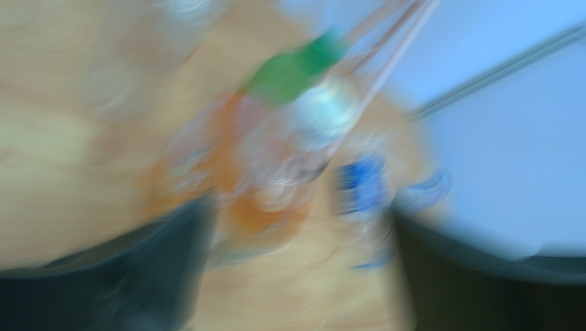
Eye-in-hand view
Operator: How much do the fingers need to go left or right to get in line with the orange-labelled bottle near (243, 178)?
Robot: The side-to-side move that centers the gripper on the orange-labelled bottle near (243, 178) is 2.9 cm to the left.
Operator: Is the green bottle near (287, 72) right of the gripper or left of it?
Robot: With respect to the fingers, the green bottle near (287, 72) is located on the left.
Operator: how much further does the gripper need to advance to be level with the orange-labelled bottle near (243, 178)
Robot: Looking down the gripper's axis, the fingertips are behind the orange-labelled bottle near (243, 178) by 1.9 cm.
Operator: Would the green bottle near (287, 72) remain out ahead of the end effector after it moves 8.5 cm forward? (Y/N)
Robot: Y
